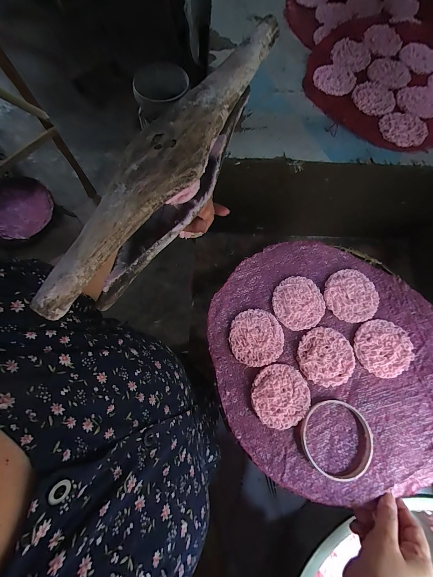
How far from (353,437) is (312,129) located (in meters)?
0.498

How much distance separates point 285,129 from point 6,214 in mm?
1600

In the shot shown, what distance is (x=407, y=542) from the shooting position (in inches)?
10.83

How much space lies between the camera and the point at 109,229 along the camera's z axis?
0.615ft

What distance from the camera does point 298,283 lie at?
38.9 centimetres

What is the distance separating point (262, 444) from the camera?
324 mm

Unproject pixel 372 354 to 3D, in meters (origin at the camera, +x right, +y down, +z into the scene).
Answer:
(0.220, 0.093, 0.358)

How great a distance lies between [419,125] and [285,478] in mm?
612

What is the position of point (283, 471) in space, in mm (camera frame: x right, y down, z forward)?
(83, 227, 313)

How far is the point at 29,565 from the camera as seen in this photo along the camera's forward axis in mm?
145

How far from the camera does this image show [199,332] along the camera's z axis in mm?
575

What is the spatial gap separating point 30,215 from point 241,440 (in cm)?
165.6

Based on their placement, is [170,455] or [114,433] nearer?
[114,433]

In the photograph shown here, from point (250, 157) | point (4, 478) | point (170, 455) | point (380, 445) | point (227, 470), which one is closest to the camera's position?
point (4, 478)

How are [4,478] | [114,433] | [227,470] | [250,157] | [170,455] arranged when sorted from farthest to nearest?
1. [227,470]
2. [250,157]
3. [170,455]
4. [114,433]
5. [4,478]

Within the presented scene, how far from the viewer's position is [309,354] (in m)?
0.361

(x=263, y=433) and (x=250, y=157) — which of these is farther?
(x=250, y=157)

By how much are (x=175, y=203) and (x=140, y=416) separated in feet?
0.692

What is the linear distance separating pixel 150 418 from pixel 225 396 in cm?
11.4

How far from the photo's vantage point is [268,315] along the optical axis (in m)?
0.376

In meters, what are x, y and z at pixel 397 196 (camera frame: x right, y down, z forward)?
(0.354, -0.181, 0.496)

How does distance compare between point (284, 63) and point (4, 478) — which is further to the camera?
point (284, 63)

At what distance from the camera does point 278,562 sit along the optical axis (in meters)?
0.444
